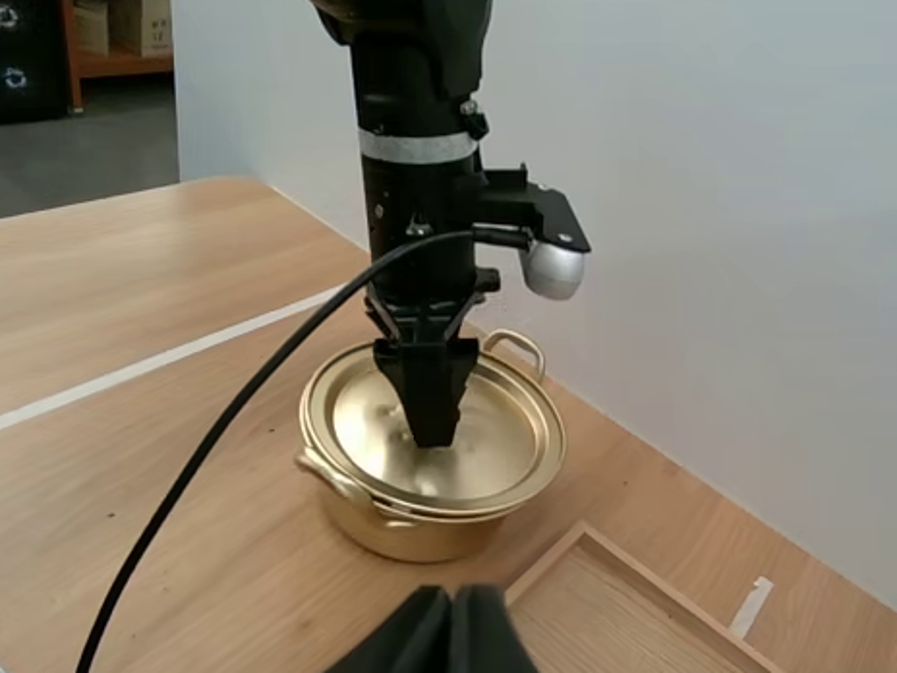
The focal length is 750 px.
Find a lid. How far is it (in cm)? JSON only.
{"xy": [505, 457], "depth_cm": 48.1}
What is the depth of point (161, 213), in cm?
70.3
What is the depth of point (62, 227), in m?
0.645
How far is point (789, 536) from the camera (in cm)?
61.1
